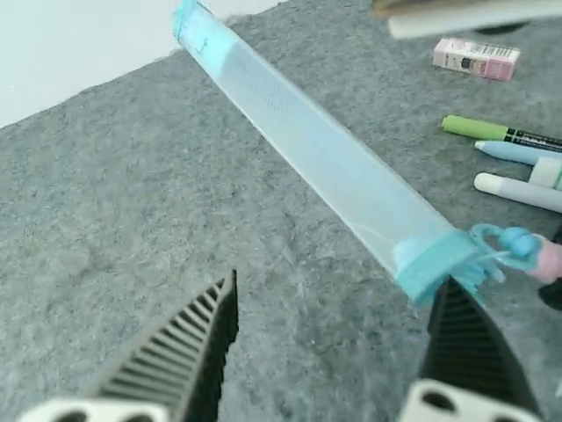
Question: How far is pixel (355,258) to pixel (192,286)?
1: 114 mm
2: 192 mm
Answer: 1

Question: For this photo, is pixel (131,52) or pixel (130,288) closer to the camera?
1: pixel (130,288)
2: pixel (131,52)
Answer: 1

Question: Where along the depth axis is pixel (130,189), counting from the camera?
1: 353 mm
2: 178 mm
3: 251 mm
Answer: 1

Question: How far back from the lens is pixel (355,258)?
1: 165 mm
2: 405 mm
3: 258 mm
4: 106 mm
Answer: 3

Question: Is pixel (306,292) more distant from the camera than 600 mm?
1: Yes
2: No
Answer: 2

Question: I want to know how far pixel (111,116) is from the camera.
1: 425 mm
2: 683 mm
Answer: 1

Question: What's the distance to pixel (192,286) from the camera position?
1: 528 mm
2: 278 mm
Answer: 2

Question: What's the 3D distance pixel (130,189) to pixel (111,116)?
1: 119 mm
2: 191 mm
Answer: 1

